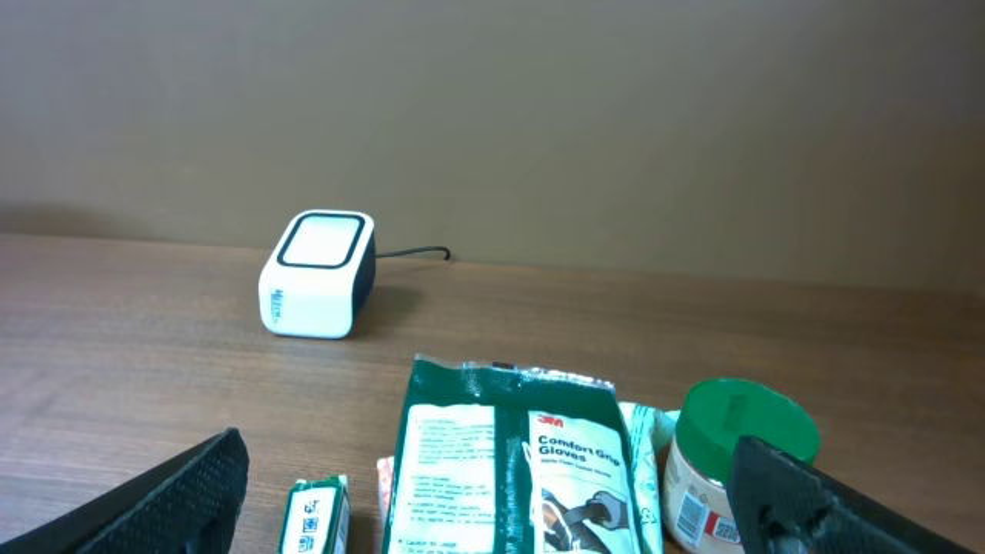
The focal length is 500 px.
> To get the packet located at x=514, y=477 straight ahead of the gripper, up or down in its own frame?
Down.
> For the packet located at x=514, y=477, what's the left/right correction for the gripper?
Right: 13 millimeters.
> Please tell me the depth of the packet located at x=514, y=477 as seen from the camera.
259 millimeters.
